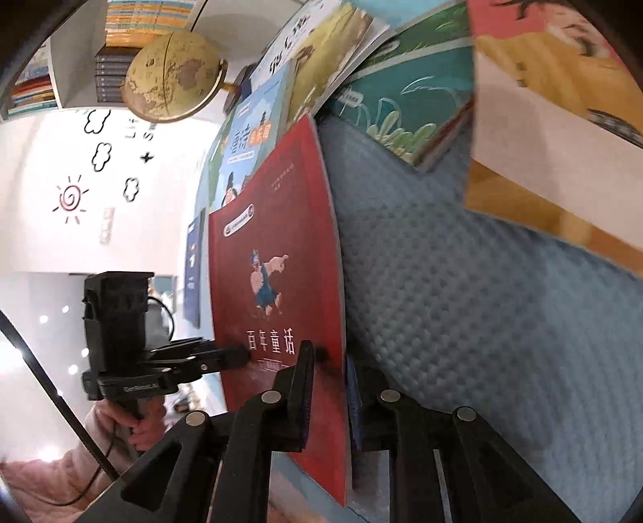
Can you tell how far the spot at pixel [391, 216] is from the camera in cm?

Roughly 11.5 cm

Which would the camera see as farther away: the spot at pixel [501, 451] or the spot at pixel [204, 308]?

The spot at pixel [204, 308]

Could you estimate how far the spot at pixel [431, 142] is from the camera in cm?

Roughly 9.3 cm

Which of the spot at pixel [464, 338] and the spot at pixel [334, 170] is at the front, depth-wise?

The spot at pixel [464, 338]

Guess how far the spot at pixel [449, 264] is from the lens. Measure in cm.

Roughly 9.2 cm

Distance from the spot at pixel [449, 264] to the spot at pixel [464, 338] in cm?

Roughly 3.1 cm

